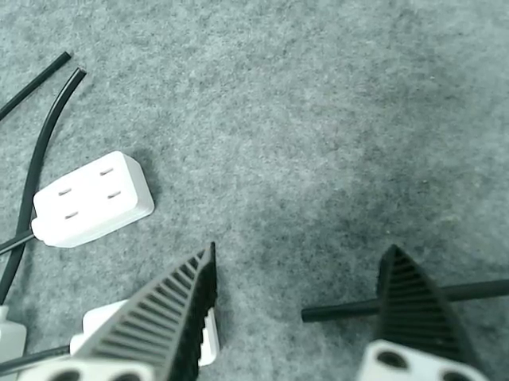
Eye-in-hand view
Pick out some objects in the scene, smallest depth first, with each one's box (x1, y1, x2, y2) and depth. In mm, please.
black cable: [301, 279, 509, 322], 132 mm
white power strip: [70, 300, 220, 367], 139 mm
black cable: [0, 345, 70, 377], 152 mm
white power strip: [32, 151, 154, 248], 160 mm
black cable: [0, 68, 86, 305], 190 mm
black cable: [0, 52, 72, 121], 208 mm

